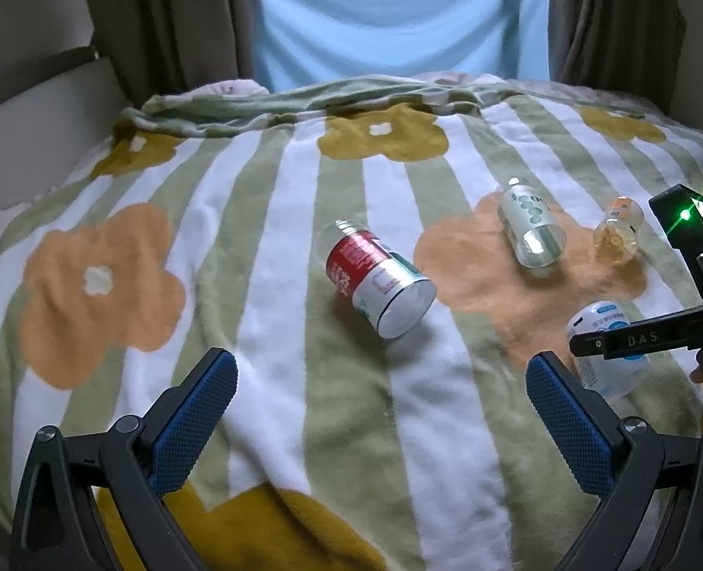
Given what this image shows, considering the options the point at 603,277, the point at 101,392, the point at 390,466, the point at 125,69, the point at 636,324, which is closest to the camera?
the point at 636,324

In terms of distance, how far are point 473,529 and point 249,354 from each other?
0.225m

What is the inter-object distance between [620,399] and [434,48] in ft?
3.811

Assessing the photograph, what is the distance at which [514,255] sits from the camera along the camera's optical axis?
1.147 feet

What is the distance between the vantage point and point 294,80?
1000 millimetres

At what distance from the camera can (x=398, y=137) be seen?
0.562 m

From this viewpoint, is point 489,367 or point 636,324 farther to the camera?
point 489,367

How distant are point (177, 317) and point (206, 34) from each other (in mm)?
843

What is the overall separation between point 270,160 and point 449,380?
440 millimetres

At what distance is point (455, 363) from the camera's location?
0.267m

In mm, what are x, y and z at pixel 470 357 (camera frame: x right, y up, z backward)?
(97, -60, -269)

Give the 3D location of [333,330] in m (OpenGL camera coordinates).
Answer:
(-0.016, -0.040, -0.304)

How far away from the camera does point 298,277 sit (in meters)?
0.356

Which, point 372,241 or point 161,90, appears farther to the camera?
point 161,90

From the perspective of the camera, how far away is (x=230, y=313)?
0.324 m

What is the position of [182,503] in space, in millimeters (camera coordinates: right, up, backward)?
(-124, -158, -189)

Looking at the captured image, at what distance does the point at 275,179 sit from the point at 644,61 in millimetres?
1374

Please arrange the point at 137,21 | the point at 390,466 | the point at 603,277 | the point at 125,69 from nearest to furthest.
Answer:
the point at 390,466, the point at 603,277, the point at 137,21, the point at 125,69

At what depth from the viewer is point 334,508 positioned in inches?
7.65

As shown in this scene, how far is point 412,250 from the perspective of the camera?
1.228ft

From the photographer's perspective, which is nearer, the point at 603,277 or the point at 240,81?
the point at 603,277

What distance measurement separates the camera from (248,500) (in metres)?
0.196

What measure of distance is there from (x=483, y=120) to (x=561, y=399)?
0.665m
